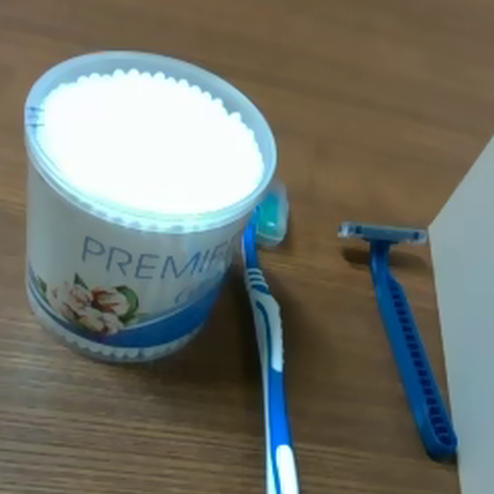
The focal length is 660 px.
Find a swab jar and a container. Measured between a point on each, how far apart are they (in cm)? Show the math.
Swab jar: at (147, 137), depth ≈ 21.0 cm
Container: at (125, 261), depth ≈ 20.1 cm
Gap in the image plane ≈ 4.0 cm
Depth gap = 21.0 − 20.1 = 0.9 cm
Total distance = √(gap in the image plane² + depth gap²) = √(4.0² + 0.9²) = 4.1 cm
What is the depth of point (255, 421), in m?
0.250
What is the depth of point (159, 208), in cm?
19.3
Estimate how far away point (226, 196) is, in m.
0.204
